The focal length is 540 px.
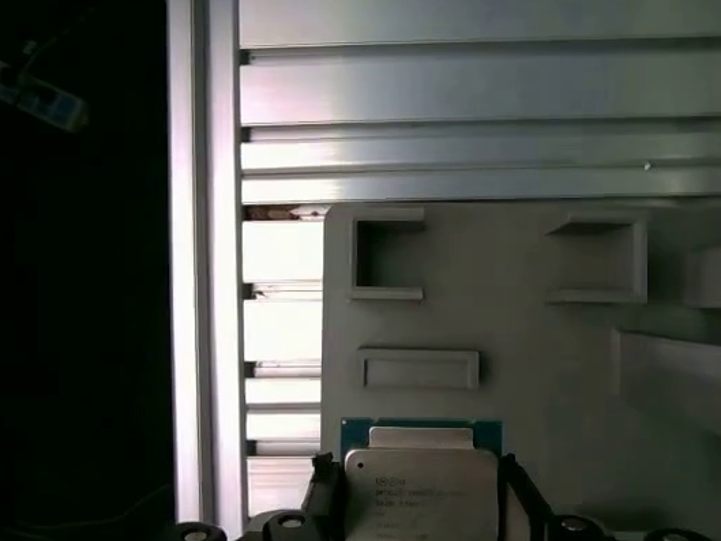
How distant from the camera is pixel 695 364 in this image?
179 mm

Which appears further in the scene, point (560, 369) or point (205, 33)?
point (205, 33)

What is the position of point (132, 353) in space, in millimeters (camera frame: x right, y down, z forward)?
(-468, 172, 1121)

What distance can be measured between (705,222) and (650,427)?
0.103 meters

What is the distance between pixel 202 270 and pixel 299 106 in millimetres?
97

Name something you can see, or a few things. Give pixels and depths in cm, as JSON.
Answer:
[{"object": "cpu", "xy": [420, 506], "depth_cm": 14.5}, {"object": "grey fixture plate", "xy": [549, 369], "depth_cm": 25.6}]

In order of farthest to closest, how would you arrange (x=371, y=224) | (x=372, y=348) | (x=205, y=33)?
(x=205, y=33), (x=372, y=348), (x=371, y=224)

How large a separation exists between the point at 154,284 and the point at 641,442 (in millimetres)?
1037

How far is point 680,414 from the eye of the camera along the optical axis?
192mm

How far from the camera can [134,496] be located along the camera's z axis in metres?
1.116

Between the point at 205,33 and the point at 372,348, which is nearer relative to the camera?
the point at 372,348

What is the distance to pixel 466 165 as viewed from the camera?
0.271m

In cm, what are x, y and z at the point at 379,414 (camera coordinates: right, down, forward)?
(0.9, 7.0, 26.0)

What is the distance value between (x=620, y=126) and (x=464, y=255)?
102 mm

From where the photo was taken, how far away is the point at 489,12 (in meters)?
0.273

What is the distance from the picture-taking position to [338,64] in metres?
0.278

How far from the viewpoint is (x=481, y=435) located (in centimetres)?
15.6

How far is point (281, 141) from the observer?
0.281 m
